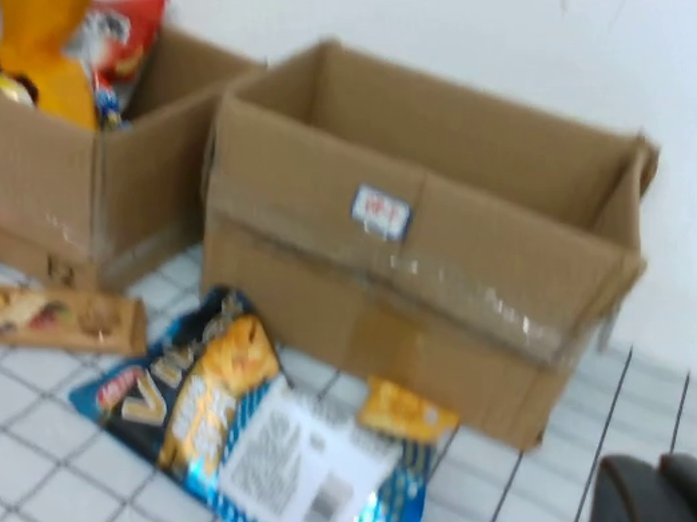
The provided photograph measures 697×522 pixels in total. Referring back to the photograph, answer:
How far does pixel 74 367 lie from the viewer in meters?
0.558

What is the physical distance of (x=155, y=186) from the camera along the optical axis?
61.1cm

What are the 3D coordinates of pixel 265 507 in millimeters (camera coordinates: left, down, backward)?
(48, 142, -460)

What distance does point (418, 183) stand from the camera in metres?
0.495

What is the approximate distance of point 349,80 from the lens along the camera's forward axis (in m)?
0.676

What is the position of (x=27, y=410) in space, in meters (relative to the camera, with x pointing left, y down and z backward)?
(0.208, 0.097, -0.520)

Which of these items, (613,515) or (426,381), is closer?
(613,515)

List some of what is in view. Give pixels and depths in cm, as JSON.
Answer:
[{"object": "blue bag", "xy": [265, 445], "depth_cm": 47.2}]

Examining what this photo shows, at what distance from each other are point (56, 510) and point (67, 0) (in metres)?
0.366

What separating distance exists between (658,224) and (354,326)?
0.268 m

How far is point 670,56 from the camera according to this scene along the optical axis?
60.3 cm

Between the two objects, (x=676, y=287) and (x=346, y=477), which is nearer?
(x=346, y=477)

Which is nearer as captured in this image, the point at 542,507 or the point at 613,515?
the point at 613,515

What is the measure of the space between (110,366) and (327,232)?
0.589 ft

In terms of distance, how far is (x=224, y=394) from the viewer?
50.0 cm

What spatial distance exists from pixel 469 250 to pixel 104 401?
0.830ft

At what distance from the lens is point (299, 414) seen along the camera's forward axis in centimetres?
47.2

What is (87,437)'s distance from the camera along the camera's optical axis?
1.678 ft
